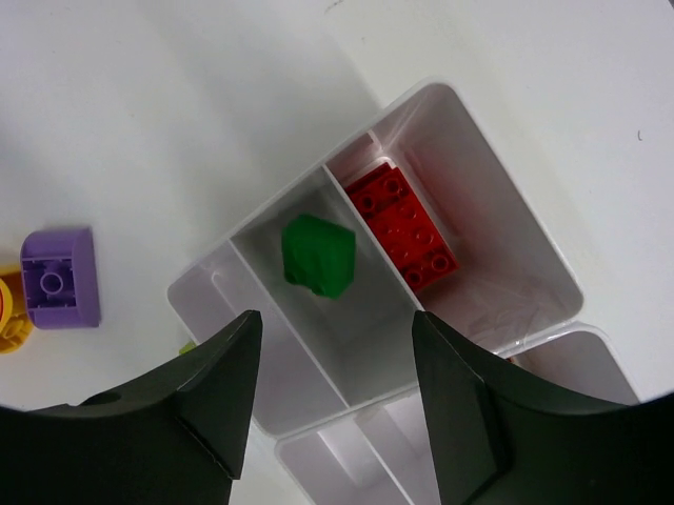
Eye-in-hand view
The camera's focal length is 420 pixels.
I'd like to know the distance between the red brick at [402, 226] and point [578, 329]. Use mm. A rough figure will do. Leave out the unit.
103
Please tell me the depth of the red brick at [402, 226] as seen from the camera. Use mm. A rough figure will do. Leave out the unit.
223
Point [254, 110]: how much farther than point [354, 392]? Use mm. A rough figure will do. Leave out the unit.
70
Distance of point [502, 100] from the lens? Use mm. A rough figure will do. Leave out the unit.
263
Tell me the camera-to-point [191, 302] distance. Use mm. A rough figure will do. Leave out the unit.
216
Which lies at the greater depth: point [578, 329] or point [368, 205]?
point [368, 205]
